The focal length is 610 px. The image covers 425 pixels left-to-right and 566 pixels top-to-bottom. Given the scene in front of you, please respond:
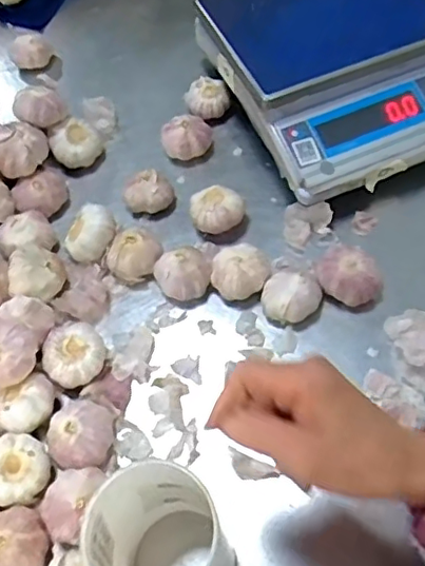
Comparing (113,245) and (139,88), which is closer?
(113,245)

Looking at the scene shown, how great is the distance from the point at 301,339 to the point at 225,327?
7.6 cm

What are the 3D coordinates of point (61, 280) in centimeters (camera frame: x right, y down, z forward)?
(-15.5, -0.3, 62.9)

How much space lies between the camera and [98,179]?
74.8cm

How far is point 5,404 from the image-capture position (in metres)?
0.555

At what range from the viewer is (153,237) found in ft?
2.142

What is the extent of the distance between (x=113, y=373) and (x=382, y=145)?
0.366m

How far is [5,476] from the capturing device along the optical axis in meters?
0.524

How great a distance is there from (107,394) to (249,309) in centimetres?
16.0

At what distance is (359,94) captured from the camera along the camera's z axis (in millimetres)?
660

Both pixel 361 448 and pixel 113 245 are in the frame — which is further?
pixel 113 245

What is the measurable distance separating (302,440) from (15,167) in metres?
0.480

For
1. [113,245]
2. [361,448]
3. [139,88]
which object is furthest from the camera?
[139,88]

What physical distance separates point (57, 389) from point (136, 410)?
0.077 meters

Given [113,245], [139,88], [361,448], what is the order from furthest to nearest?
[139,88] → [113,245] → [361,448]

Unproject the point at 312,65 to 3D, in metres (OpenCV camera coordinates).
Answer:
(0.121, -0.261, 0.707)

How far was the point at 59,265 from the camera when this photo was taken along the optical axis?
638 mm

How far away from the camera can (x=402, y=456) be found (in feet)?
1.162

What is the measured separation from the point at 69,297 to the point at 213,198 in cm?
18.6

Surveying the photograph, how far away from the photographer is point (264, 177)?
720 mm

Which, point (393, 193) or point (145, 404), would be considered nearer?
point (145, 404)

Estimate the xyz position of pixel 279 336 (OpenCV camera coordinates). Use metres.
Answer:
(0.066, 0.052, 0.603)

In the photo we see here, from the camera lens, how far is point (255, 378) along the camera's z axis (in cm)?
38.2
